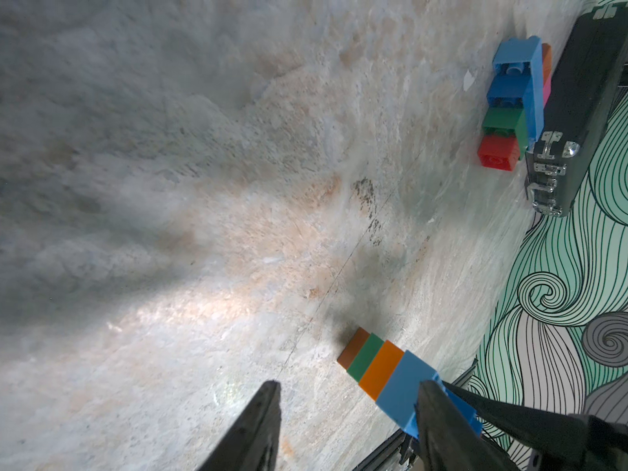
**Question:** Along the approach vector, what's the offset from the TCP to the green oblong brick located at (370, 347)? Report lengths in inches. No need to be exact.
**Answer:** 3 inches.

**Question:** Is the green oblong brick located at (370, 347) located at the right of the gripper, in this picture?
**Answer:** Yes.

